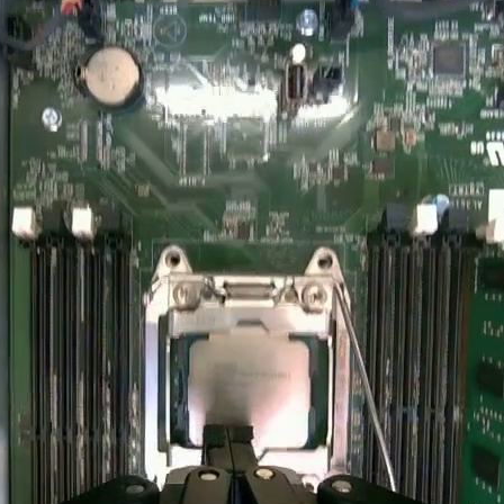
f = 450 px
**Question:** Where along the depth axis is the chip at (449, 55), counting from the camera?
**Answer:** 0.162 m

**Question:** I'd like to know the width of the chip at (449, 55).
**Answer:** 0.011 m

